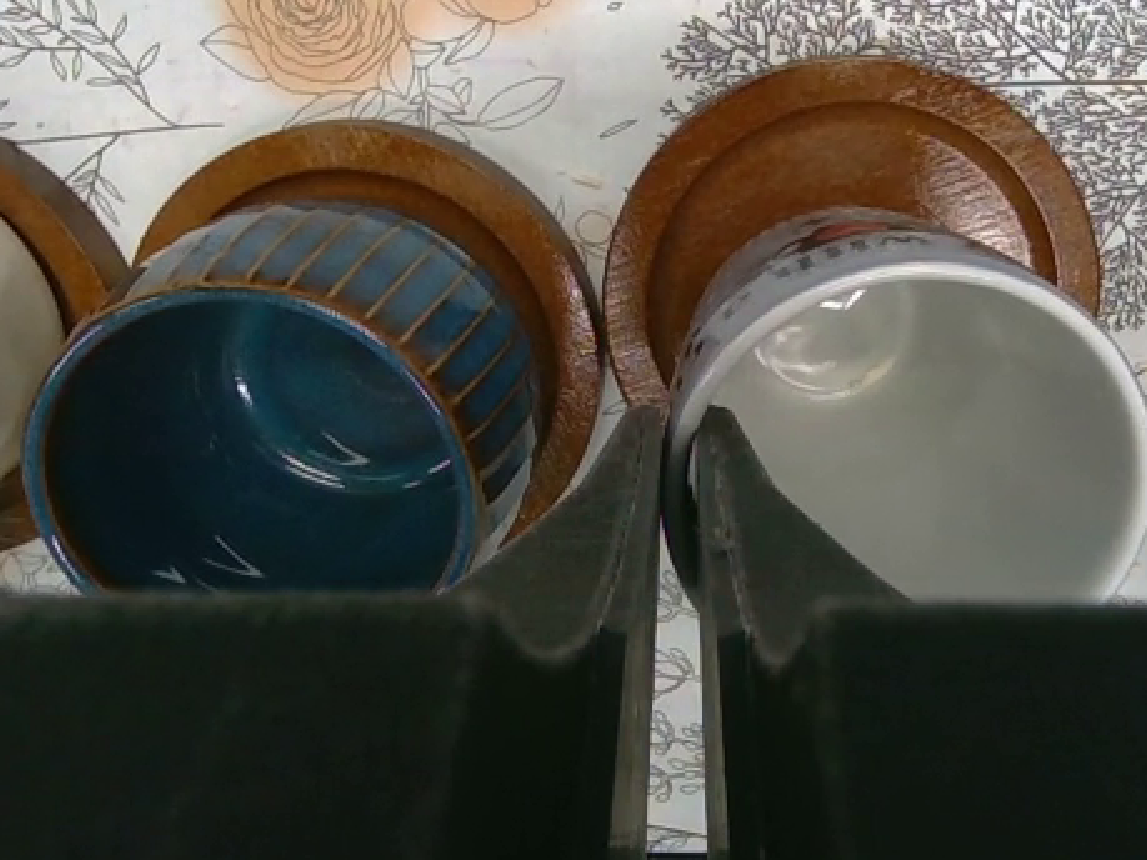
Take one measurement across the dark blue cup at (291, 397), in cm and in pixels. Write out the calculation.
Physical span ≈ 8.4 cm
Endpoints: (38, 397), (538, 397)
Span in pixels = 538 − 38 = 500 px
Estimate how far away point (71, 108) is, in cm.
21.9
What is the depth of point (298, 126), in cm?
21.9
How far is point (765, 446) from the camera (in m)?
0.193
